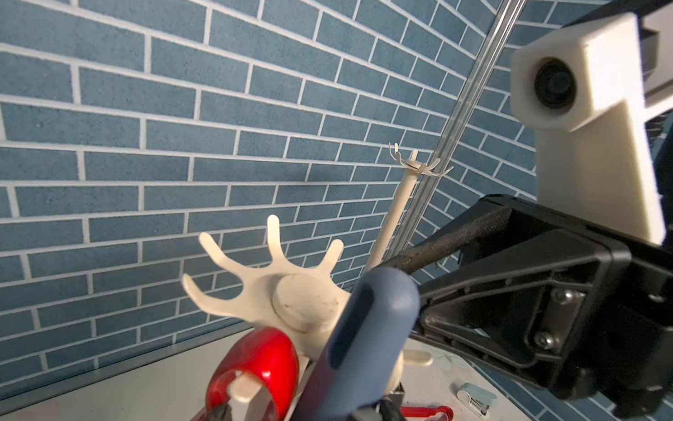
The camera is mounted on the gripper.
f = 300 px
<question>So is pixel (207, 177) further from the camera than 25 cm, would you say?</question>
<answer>yes</answer>
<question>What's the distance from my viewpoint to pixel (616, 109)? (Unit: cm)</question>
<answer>12.3</answer>
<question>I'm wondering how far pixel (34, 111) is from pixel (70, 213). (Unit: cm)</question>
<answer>11.3</answer>
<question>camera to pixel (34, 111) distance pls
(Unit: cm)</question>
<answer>27.2</answer>
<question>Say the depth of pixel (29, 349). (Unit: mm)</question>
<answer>361</answer>
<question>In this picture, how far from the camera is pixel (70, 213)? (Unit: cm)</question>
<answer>32.9</answer>
